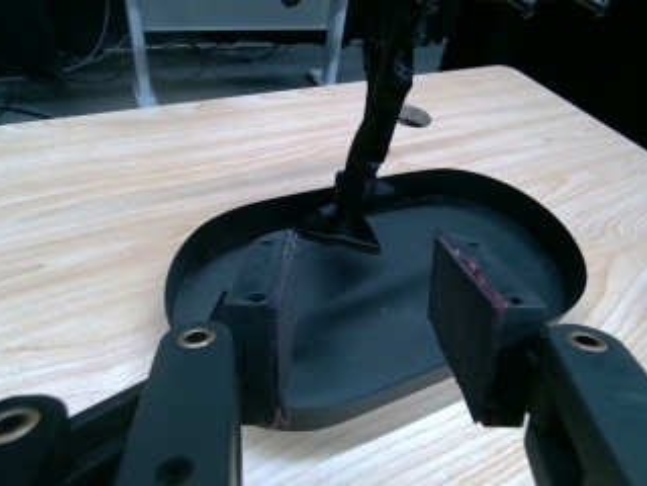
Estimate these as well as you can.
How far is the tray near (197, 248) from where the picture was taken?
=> 28.7 cm
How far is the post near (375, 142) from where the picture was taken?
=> 25.0 cm
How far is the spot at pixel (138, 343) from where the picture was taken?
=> 25.4 cm
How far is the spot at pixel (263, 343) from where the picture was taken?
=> 7.4 cm
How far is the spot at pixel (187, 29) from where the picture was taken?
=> 149.5 cm
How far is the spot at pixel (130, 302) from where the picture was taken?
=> 27.1 cm
